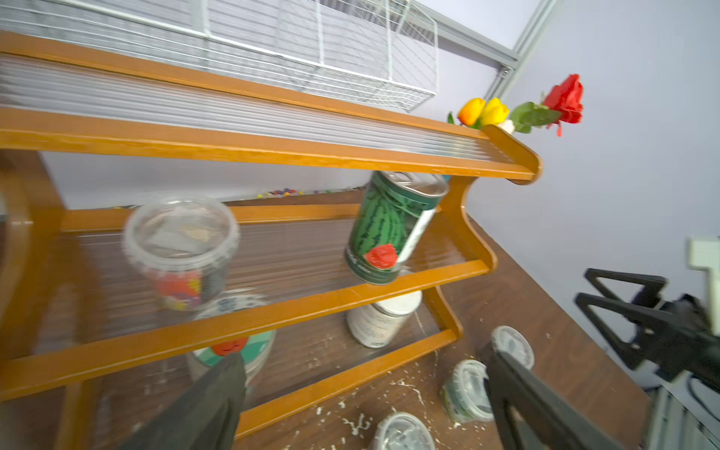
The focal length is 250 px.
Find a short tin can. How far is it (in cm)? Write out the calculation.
Location: (403, 195)
Endpoints: (361, 204), (419, 238)
Size in pixels = sqrt((419 - 361)**2 + (238 - 204)**2) = 67 px
Real size ~ 6.5 cm
Distance = focal length * real size / size in pixels = 250 * 6.5 / 67 = 24.3 cm
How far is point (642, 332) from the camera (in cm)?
26.0
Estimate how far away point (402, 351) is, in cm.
39.0
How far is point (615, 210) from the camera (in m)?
0.583
